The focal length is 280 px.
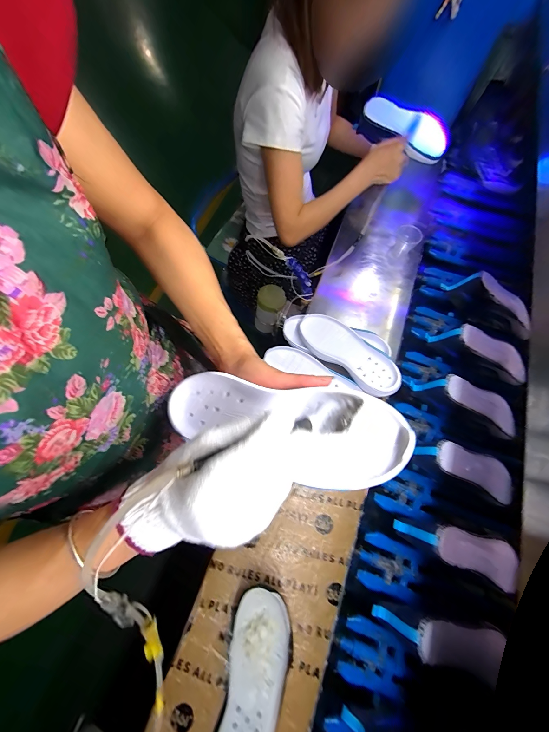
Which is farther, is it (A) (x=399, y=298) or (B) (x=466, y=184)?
(B) (x=466, y=184)

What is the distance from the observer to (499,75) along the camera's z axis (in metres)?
0.895

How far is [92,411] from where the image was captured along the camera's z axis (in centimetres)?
21.8

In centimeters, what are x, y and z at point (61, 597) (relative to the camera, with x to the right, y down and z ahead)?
(-17.2, 18.7, 22.7)

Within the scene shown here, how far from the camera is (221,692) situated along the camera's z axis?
1.461ft

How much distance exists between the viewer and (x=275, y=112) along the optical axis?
549mm

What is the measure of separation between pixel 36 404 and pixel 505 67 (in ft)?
4.818

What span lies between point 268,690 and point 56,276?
0.626 metres

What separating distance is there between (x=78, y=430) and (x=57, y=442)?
15mm

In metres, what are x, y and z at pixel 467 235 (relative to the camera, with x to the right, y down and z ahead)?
(0.599, -0.406, 0.877)

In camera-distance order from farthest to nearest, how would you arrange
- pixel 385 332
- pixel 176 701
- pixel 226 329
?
1. pixel 385 332
2. pixel 176 701
3. pixel 226 329

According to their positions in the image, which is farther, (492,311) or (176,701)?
(492,311)

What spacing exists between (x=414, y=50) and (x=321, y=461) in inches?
55.24

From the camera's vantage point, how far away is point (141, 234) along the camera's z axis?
340 mm

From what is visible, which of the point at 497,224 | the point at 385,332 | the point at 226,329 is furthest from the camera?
the point at 497,224

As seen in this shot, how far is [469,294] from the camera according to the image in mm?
691

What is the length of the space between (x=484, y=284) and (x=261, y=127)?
23.72 inches

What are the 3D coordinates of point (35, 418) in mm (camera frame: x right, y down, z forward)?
(-149, 33, 176)

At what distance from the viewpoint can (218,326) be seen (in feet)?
1.108

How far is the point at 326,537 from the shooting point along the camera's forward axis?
0.526 metres

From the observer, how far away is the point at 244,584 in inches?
19.61

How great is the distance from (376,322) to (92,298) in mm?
636

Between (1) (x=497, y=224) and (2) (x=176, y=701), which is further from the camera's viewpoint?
(1) (x=497, y=224)
